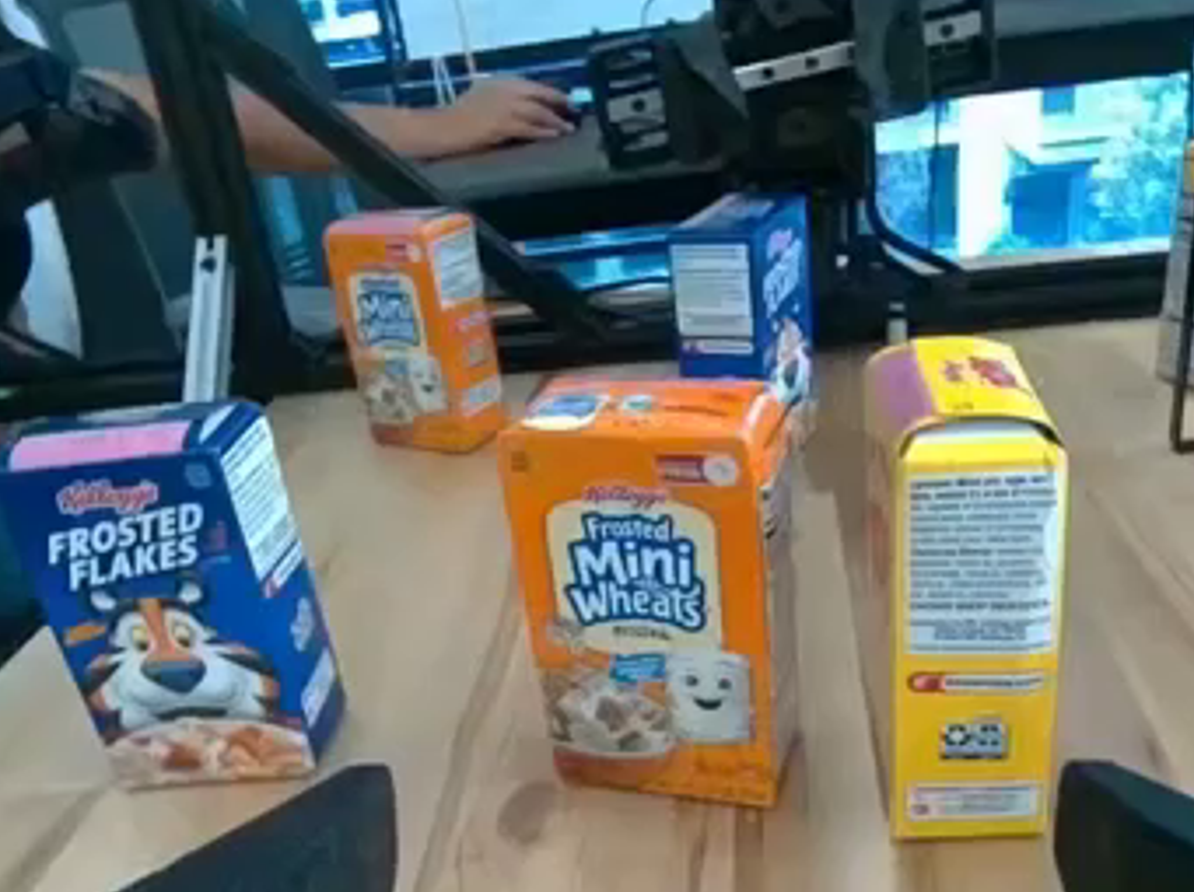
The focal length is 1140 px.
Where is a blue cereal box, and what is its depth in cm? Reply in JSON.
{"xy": [145, 505], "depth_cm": 34.0}
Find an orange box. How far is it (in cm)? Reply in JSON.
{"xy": [404, 250], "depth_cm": 58.6}
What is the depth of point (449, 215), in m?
0.592
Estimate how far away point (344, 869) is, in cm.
9.2
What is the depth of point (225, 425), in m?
0.344
